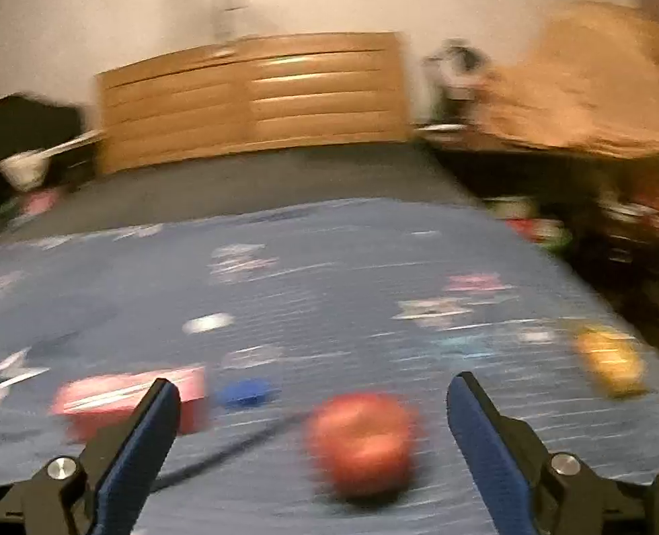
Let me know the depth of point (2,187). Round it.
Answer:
About 1.32 m
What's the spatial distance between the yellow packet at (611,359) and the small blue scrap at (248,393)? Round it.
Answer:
About 0.36 m
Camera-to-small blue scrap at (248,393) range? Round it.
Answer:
About 0.38 m
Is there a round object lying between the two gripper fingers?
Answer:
Yes, there is.
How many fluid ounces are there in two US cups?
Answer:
16 fluid ounces
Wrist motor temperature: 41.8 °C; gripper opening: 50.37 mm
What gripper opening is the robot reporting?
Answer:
The reported gripper opening is 50.37 mm.
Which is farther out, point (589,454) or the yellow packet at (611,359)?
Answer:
The yellow packet at (611,359)
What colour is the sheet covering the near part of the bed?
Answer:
The sheet is a greyish blue.
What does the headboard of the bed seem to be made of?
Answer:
The headboard seems to be made of wood.
